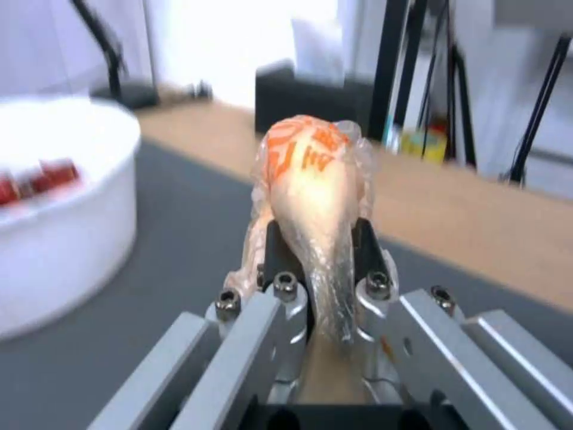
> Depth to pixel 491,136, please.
2441 millimeters
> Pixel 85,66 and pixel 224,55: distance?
542 millimeters
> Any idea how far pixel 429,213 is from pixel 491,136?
2564 millimeters
